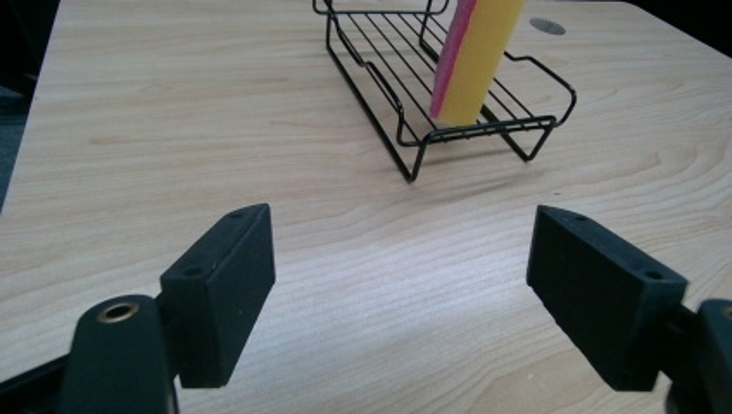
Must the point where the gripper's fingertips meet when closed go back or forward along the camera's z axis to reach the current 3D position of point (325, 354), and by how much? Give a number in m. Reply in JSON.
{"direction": "forward", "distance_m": 0.064}

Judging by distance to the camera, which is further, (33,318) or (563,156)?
(563,156)

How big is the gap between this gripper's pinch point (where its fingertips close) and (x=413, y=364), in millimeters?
97

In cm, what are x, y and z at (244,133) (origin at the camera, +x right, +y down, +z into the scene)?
(-8.8, -5.3, 27.0)

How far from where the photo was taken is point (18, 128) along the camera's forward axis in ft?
3.496

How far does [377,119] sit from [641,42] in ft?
1.538

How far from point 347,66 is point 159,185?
0.205 metres

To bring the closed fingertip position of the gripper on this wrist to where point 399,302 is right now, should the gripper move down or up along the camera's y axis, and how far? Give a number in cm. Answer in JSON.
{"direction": "down", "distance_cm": 4.4}

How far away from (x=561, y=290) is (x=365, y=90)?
27.7 centimetres

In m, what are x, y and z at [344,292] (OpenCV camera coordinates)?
(-0.012, 0.045, 0.200)

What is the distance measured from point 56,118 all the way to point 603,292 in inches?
12.63

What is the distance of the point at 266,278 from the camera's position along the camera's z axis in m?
0.095

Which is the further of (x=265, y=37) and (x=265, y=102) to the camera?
(x=265, y=37)

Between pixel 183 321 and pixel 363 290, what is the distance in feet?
0.464

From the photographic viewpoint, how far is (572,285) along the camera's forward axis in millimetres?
84

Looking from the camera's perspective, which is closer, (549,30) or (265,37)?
(265,37)

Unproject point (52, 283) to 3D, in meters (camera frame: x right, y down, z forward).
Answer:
(-0.151, 0.037, 0.179)

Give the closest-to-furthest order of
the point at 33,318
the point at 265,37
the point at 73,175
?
the point at 33,318, the point at 73,175, the point at 265,37

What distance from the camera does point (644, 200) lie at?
0.289 m

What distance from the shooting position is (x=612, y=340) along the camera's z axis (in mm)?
72

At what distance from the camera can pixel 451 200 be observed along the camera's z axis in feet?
0.844

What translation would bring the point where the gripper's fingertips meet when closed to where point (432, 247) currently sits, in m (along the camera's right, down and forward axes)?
(0.031, 0.017, 0.115)

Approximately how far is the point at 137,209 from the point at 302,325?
0.119 m

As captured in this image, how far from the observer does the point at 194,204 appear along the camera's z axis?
222mm

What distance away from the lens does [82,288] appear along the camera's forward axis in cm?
18.0

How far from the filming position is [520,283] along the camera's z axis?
0.221 metres

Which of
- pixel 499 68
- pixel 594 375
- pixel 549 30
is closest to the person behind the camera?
pixel 594 375
